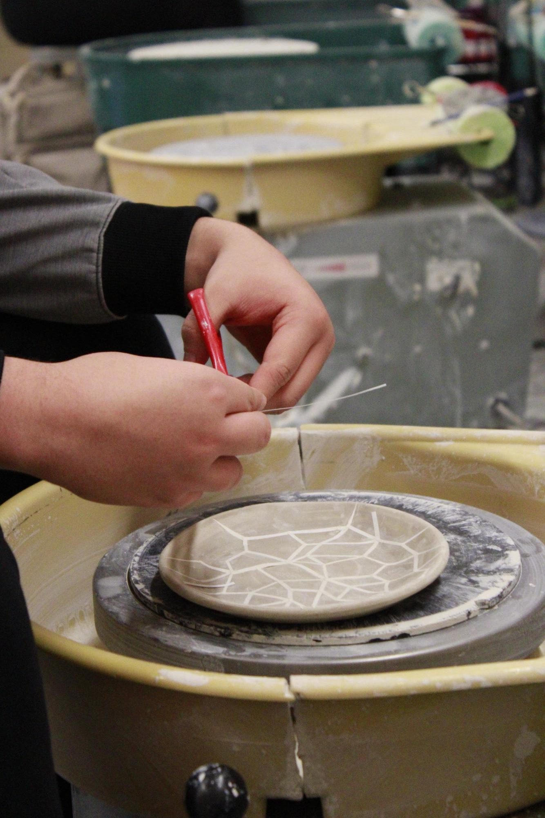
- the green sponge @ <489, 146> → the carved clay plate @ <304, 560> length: 891 mm.
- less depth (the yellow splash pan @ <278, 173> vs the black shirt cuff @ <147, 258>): The black shirt cuff.
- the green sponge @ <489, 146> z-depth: 1727 mm.
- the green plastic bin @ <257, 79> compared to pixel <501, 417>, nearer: Pixel <501, 417>.
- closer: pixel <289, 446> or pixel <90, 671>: Pixel <90, 671>.
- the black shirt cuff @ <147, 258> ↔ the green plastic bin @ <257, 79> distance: 1053 mm.
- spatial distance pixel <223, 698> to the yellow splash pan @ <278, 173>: 878 mm.
